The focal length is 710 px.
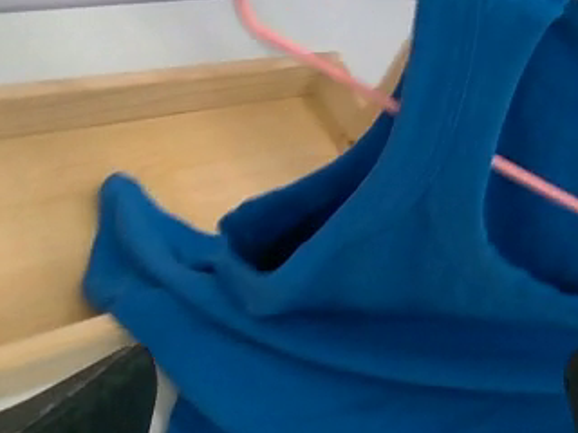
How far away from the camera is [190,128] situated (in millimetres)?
701

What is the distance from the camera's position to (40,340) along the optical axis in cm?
48.1

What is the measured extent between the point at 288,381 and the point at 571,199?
21.9cm

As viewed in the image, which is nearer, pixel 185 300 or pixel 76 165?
pixel 185 300

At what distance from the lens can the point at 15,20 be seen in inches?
28.45

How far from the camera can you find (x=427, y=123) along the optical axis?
26.4 centimetres

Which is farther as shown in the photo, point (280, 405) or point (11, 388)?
point (11, 388)

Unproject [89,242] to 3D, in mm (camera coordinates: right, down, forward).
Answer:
(-159, 22, 591)

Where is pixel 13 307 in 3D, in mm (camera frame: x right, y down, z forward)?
(-200, 68, 539)

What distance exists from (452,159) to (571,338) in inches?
4.32

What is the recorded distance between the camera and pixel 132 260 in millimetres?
537

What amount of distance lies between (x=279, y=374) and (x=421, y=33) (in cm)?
25.1

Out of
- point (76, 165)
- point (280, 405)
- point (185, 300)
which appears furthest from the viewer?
point (76, 165)

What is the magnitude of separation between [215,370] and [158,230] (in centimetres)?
15.3

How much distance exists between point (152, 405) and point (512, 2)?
167 millimetres

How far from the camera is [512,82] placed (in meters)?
0.24

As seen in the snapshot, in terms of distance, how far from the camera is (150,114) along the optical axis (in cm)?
69.0

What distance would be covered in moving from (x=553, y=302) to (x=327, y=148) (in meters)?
0.47

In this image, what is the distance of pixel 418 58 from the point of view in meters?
0.25

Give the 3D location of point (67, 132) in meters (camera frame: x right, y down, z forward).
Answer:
(-0.191, -0.072, 0.652)

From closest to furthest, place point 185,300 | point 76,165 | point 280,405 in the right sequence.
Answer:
point 280,405
point 185,300
point 76,165

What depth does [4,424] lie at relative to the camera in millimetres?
103
